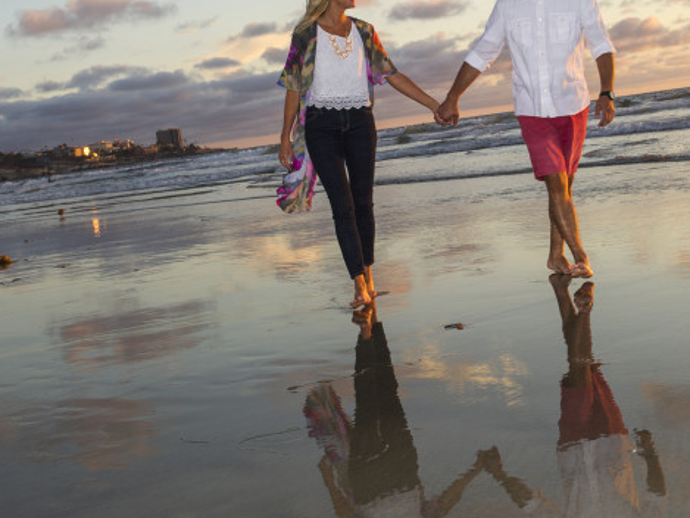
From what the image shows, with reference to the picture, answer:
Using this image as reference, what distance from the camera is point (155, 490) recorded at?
2.53 meters

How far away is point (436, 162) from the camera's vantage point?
2086 cm

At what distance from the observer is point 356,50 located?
17.5 feet

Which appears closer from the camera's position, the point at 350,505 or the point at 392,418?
the point at 350,505

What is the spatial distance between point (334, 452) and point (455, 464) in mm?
422

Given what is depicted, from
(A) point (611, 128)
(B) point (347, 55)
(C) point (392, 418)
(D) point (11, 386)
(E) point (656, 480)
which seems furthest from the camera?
(A) point (611, 128)

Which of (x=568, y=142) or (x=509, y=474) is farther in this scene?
(x=568, y=142)

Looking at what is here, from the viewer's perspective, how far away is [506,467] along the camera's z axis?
236cm

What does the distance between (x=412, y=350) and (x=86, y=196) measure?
25.2 metres

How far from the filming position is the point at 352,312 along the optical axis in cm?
493

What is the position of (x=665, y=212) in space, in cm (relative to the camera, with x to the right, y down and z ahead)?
(295, -42, 746)

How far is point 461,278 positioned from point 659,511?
11.8 ft

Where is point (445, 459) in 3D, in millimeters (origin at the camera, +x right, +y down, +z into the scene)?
(296, 577, 2481)

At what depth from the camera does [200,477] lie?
2588 millimetres

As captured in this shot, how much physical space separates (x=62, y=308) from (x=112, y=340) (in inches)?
57.7

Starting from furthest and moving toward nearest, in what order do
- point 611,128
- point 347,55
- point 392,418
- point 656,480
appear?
point 611,128, point 347,55, point 392,418, point 656,480

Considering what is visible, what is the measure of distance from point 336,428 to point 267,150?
4365 centimetres

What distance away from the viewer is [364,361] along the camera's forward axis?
151 inches

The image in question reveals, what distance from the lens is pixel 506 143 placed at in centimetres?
2439

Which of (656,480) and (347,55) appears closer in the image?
(656,480)

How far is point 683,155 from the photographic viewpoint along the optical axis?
1358 cm

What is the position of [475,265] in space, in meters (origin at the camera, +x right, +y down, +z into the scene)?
(0.94, 0.04, 5.96)

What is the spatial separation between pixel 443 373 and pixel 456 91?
9.39 feet
